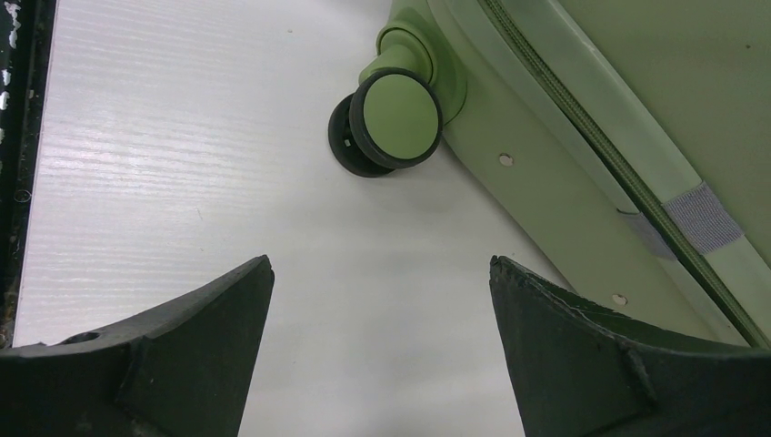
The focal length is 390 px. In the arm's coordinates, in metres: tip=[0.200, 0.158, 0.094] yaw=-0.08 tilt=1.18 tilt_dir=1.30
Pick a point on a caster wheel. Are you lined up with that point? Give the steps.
Caster wheel: pixel (386, 123)
Spot straight below the gripper: (317, 282)
Offset right in the image: about 0.019 m
Offset up in the image: about 0.080 m
Image right, in the arm's axes = (cos(yaw), sin(yaw)) = (cos(-0.08), sin(-0.08)) = (0.997, -0.080)
Image up, in the arm's axes = (-sin(yaw), cos(yaw)) = (0.080, 0.997)
Move = offset right * image right + offset up * image up = 0.019 * (0.997, -0.080) + 0.080 * (0.080, 0.997) = (0.025, 0.078) m
New position = tip + move = (0.200, 0.158) + (0.025, 0.078) = (0.225, 0.236) m
Distance to move = sqrt(0.025^2 + 0.078^2) = 0.082 m
Lined up (within 0.02 m)? 0.082 >= 0.02, so no
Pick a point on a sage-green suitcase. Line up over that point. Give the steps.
Sage-green suitcase: pixel (593, 99)
Spot straight below the gripper: (317, 282)
Offset right in the image: about 0.077 m
Offset up in the image: about 0.067 m
Image right, in the arm's axes = (cos(yaw), sin(yaw)) = (cos(-0.08), sin(-0.08)) = (0.997, -0.080)
Image up, in the arm's axes = (-sin(yaw), cos(yaw)) = (0.080, 0.997)
Move = offset right * image right + offset up * image up = 0.077 * (0.997, -0.080) + 0.067 * (0.080, 0.997) = (0.082, 0.061) m
New position = tip + move = (0.200, 0.158) + (0.082, 0.061) = (0.282, 0.219) m
Distance to move = sqrt(0.082^2 + 0.061^2) = 0.102 m
Already lined up (within 0.02 m)? 0.102 >= 0.02, so no
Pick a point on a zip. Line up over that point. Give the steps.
Zip: pixel (630, 181)
Spot straight below the gripper: (317, 282)
Offset right in the image: about 0.109 m
Offset up in the image: about 0.040 m
Image right, in the arm's axes = (cos(yaw), sin(yaw)) = (cos(-0.08), sin(-0.08)) = (0.997, -0.080)
Image up, in the arm's axes = (-sin(yaw), cos(yaw)) = (0.080, 0.997)
Move = offset right * image right + offset up * image up = 0.109 * (0.997, -0.080) + 0.040 * (0.080, 0.997) = (0.112, 0.031) m
New position = tip + move = (0.200, 0.158) + (0.112, 0.031) = (0.312, 0.189) m
Distance to move = sqrt(0.112^2 + 0.031^2) = 0.116 m
Already lined up (within 0.02 m)? 0.116 >= 0.02, so no
